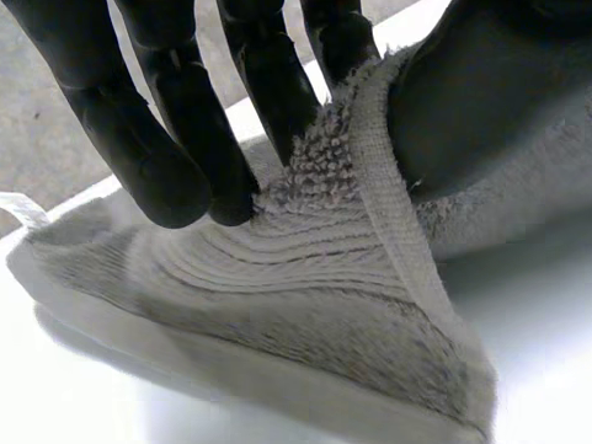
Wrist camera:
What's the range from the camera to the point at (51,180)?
~58.7 cm
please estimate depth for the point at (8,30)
~53.0 cm
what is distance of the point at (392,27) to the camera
~73.1 cm
